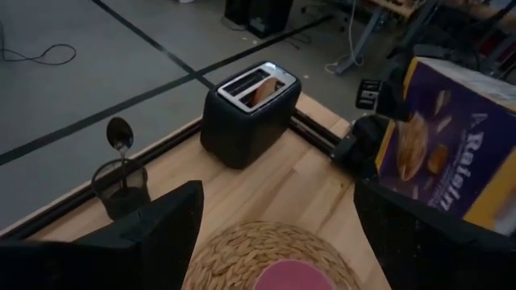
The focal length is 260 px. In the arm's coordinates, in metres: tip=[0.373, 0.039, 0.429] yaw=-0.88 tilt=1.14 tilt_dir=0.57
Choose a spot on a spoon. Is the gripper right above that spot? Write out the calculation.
Spoon: pixel (119, 134)
Spot straight below the gripper: below the image
Offset right in the image ≈ -0.188 m
Offset up in the image ≈ 0.264 m
Image right, in the arm's axes = (cos(yaw), sin(yaw)) = (cos(-0.88), sin(-0.88)) = (0.637, -0.771)
Image up, in the arm's axes = (-sin(yaw), cos(yaw)) = (0.771, 0.637)
Move = offset right × image right + offset up × image up = -0.188 × (0.637, -0.771) + 0.264 × (0.771, 0.637) = (0.084, 0.313) m
New position = tip + move = (0.373, 0.039) + (0.084, 0.313) = (0.457, 0.352) m
Length of the move = √(0.084² + 0.313²) = 0.324 m
Lined up (within 0.02 m)? 0.324 ≥ 0.02, so no
